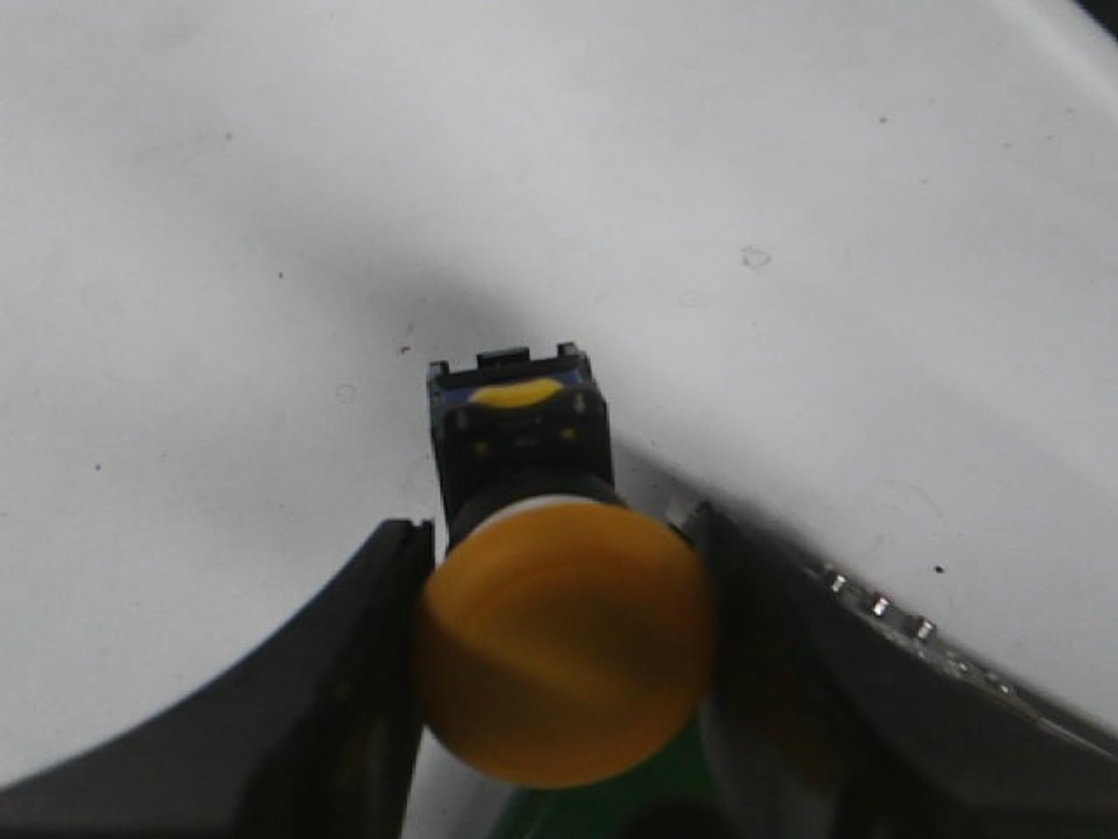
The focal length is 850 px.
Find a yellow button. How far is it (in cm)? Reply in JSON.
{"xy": [565, 621], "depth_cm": 9.6}
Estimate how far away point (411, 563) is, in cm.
10.9
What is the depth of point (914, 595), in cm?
28.3
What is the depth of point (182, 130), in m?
0.220
